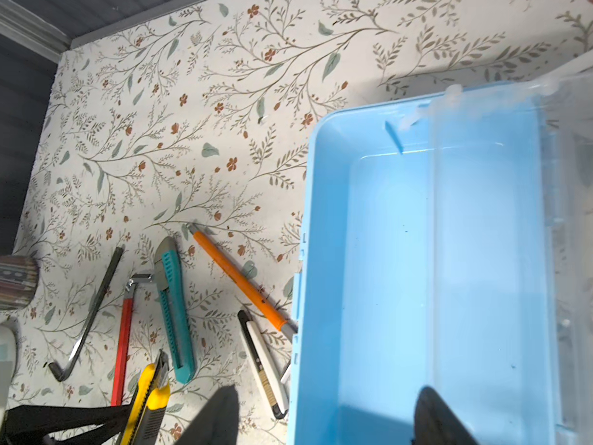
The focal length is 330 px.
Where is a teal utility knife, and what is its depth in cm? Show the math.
Location: (167, 266)
Opposite edges: (162, 241), (183, 383)
Size in pixels = √((183 − 162)² + (383 − 241)²) = 144 px
Physical size ≈ 15.7 cm
Depth = focal length × physical size ÷ size in pixels = 330 × 15.7 ÷ 144 = 36.0 cm
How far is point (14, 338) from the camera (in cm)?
53.8
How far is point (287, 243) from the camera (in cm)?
33.7
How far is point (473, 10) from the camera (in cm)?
29.1
